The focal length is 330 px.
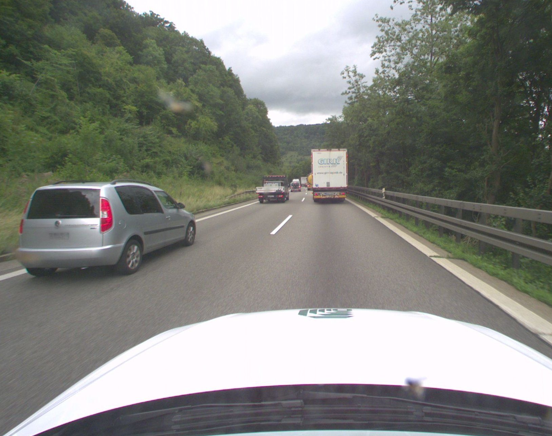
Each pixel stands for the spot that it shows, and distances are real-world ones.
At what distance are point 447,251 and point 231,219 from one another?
9615mm

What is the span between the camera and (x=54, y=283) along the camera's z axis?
184 inches

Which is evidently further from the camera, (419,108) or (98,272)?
(419,108)

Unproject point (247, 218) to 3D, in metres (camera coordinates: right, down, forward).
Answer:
(-1.11, -0.01, 14.76)

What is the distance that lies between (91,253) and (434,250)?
259 inches

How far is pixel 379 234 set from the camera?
9.38 metres

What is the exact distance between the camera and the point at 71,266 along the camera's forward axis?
4.77 m

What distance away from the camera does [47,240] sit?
4.70 m

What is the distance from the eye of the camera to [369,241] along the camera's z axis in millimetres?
8407

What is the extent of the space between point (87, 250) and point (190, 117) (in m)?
67.8

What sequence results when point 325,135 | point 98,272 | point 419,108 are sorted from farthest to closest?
point 325,135
point 419,108
point 98,272

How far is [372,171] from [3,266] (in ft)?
173

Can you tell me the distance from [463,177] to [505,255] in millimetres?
12071

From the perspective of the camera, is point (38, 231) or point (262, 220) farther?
point (262, 220)

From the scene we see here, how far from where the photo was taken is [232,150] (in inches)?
3115

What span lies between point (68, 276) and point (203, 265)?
2225mm

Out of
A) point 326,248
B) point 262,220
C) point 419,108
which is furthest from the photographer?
point 419,108

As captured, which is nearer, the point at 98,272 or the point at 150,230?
the point at 98,272

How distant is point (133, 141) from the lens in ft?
136

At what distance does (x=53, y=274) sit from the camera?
15.2ft

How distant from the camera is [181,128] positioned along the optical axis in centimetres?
6970

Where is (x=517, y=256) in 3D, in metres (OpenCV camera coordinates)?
(4.48, 0.72, 5.64)

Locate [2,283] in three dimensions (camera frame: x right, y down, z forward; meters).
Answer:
(-3.19, 0.73, 4.53)
